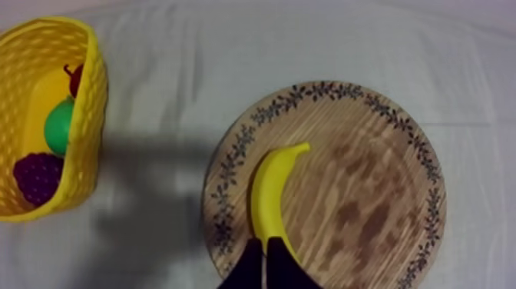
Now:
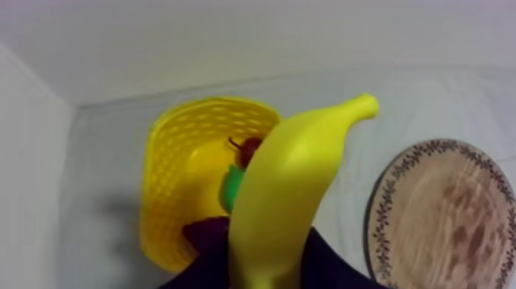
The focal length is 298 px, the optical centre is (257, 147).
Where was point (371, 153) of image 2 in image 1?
[232, 89]
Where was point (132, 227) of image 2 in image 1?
out of view
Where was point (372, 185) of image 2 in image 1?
[225, 130]
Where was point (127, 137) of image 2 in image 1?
out of view
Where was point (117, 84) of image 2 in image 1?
out of view
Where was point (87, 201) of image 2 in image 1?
out of view
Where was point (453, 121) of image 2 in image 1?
[363, 62]
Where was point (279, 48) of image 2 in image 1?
out of view
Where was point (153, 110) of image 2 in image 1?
hidden
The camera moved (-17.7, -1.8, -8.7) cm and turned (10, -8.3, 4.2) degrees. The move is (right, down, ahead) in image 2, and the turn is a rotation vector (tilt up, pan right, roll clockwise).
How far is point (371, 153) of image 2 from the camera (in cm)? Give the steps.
Same point in image 1: (232, 89)
Lens distortion: too large to triangulate
Depth by eye ≈ 49.2 cm
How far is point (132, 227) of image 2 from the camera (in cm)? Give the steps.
Same point in image 1: out of view, so can't triangulate
Depth by eye ≈ 47.7 cm
